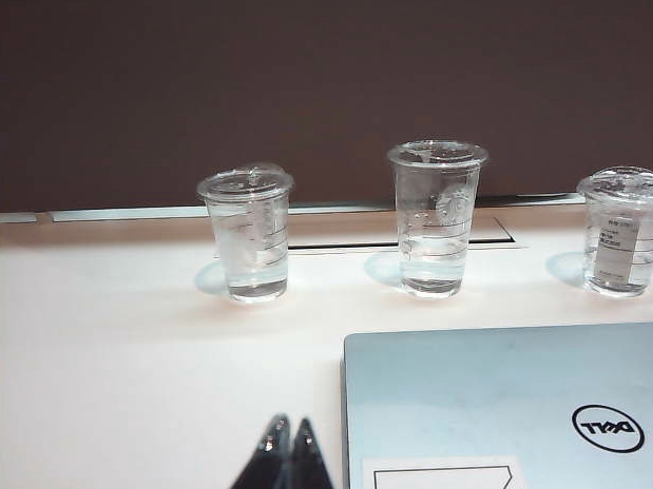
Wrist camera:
Which of the two, pixel (548, 360) or pixel (362, 281), is further from the camera?
pixel (362, 281)
Which of the two, pixel (640, 133) or pixel (539, 354), is further from the camera?
pixel (640, 133)
Which of the two, pixel (252, 201) or pixel (382, 364), is further from the camera?
pixel (252, 201)
Check: pixel (378, 309) nearer than 50 in to camera? Write 1 for yes and 0 for no.
1
Distance between pixel (382, 364) and pixel (252, 201) please
In inches, please. No need to be exact. Leave out the unit.
8
